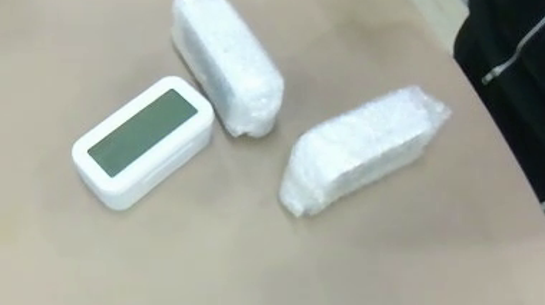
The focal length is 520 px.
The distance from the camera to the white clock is 18.8 inches.
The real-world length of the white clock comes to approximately 5.5 inches.
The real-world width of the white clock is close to 3.2 inches.
